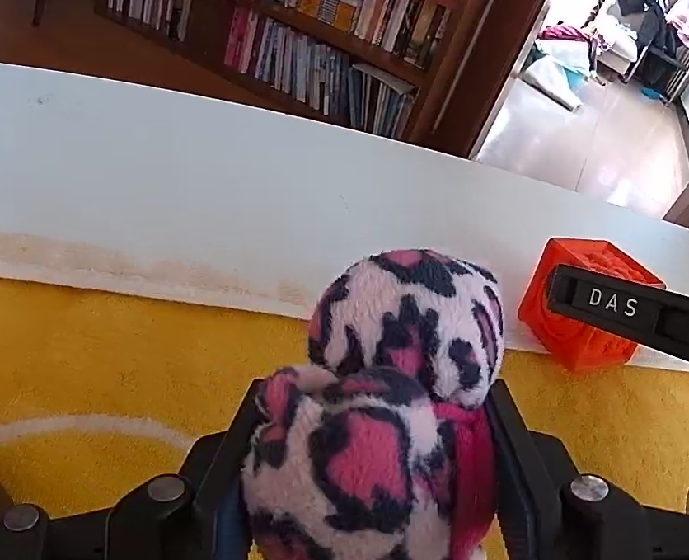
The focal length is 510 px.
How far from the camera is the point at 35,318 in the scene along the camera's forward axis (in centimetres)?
18.7

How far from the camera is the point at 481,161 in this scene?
6.218 feet

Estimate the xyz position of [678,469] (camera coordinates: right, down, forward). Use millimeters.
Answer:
(177, 105, 216)

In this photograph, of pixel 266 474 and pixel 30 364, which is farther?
pixel 30 364

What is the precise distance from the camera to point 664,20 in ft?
10.322

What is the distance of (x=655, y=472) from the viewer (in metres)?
0.213

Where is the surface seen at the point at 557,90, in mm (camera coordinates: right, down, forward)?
(1230, -1101, 2623)

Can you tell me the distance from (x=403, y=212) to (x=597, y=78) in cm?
385.5

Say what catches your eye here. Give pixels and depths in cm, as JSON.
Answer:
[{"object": "plush toy", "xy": [380, 447], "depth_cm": 7.5}]

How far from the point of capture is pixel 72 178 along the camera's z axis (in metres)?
0.260

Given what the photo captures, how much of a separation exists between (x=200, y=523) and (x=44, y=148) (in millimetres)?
285

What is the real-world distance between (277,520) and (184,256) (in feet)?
0.606

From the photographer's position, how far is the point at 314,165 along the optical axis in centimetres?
32.8

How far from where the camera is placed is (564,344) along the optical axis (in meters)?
0.245

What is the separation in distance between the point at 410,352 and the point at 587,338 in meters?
0.177

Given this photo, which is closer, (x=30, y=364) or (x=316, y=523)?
(x=316, y=523)

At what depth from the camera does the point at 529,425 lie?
21.9cm

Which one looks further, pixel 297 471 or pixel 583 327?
pixel 583 327
